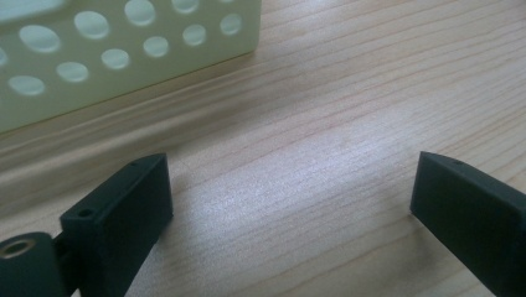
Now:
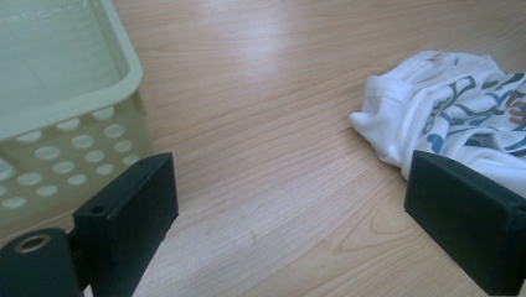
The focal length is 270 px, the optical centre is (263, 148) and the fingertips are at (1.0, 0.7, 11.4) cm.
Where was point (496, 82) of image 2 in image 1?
out of view
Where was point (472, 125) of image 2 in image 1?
out of view
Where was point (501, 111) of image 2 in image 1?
out of view
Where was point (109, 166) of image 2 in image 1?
[201, 29]
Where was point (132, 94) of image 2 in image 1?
out of view
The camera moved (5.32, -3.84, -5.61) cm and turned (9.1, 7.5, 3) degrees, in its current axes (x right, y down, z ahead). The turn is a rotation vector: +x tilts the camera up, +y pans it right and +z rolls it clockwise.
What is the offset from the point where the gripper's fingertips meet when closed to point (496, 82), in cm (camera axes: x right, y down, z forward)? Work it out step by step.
Same point in image 1: out of view, so can't triangulate
Depth by eye ≈ 21.6 cm
Right of the camera ≈ 18.9 cm
Down from the camera ≈ -5.4 cm
From the fingertips = (right, down, depth) - fingertips = (18.9, -5.4, 21.6) - (1.0, 0.7, 11.4) = (17.9, -6.1, 10.2) cm
Would closing now pinch that exact spot? no
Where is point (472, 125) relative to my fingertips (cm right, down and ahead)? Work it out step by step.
Same point in image 1: out of view, so can't triangulate
Depth by eye ≈ 19.5 cm
Right of the camera = (x - centre x) × depth / focal length = (472 - 263) × 19.5 / 270 = 15.1 cm
Down from the camera = (y - centre y) × depth / focal length = (125 - 148) × 19.5 / 270 = -1.7 cm
From the fingertips = (right, down, depth) - fingertips = (15.1, -1.7, 19.5) - (1.0, 0.7, 11.4) = (14.1, -2.4, 8.1) cm
Would closing now pinch that exact spot? no
